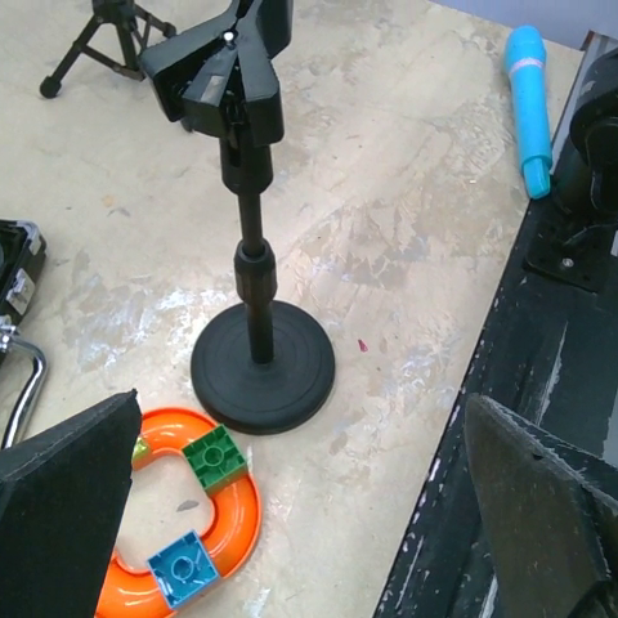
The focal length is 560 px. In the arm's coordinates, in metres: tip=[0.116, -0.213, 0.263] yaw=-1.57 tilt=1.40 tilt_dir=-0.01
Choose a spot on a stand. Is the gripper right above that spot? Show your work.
Stand: pixel (264, 353)
Where the gripper would land: (300, 555)
Offset right in the image: about -0.029 m
Offset up in the image: about 0.131 m
Image right, in the arm's axes = (cos(yaw), sin(yaw)) = (cos(-1.57), sin(-1.57)) = (0.001, -1.000)
Image up, in the arm's axes = (-sin(yaw), cos(yaw)) = (1.000, 0.001)
Move = offset right * image right + offset up * image up = -0.029 * (0.001, -1.000) + 0.131 * (1.000, 0.001) = (0.131, 0.029) m
New position = tip + move = (0.116, -0.213) + (0.131, 0.029) = (0.247, -0.184) m
Length of the move = sqrt(0.131^2 + 0.029^2) = 0.134 m
Lined up (within 0.02 m)? 0.134 >= 0.02, so no
